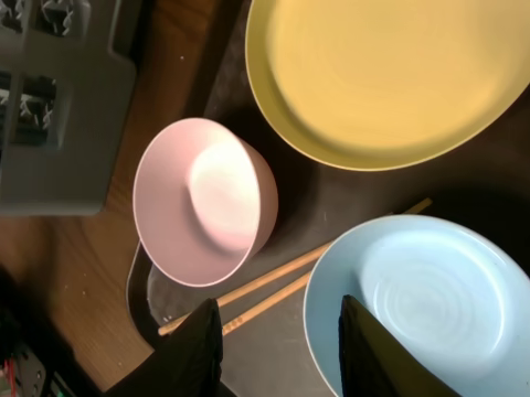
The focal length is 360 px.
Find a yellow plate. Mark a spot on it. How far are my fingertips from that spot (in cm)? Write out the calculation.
Where the fingertips would meet: at (271, 328), depth ≈ 9.5 cm
Yellow plate: at (384, 76), depth ≈ 23.1 cm
Ahead = object depth − fingertip depth = 23.1 − 9.5 = 13.6 cm
Right of the fingertips ≈ 7.3 cm
Down from the fingertips ≈ -11.3 cm
Total distance = √(ahead² + right² + down²) = √(13.6² + 7.3² + (-11.3)²) = 19.1 cm
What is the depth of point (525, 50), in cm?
18.7
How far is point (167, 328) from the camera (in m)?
0.332
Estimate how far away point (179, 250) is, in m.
0.287
